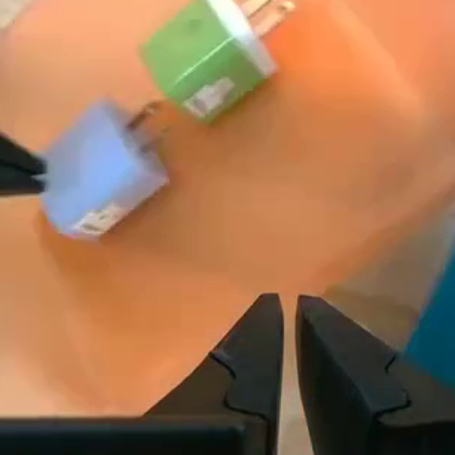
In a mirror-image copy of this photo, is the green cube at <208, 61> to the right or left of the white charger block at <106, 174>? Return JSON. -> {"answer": "left"}
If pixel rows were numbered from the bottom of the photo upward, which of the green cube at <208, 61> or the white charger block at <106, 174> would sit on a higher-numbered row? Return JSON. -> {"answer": "the green cube"}
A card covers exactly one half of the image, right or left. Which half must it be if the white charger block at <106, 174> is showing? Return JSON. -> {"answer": "right"}
